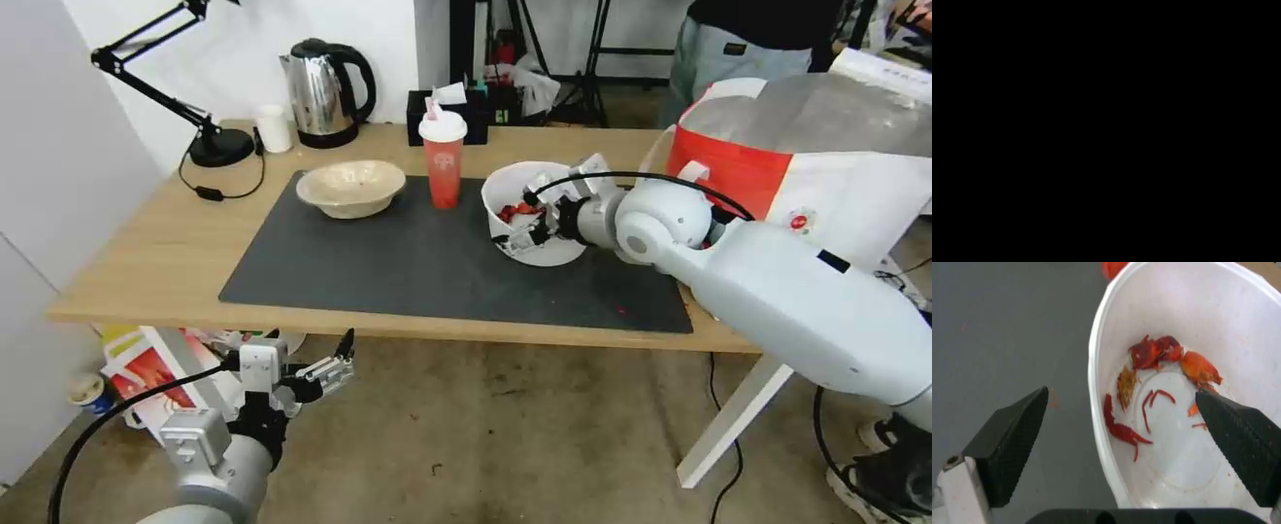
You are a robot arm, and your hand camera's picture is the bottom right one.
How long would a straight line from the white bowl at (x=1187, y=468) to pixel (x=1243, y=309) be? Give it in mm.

Looks like 150 mm.

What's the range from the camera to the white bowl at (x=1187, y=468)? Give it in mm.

Maybe 200 mm.

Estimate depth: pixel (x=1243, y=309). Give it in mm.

Approximately 200 mm.

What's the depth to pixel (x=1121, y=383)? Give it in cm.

It's roughly 20.9 cm from the lens.

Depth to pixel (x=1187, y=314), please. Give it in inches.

The camera is 8.6 in from pixel (x=1187, y=314).

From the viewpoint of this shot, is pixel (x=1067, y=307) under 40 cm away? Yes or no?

Yes.

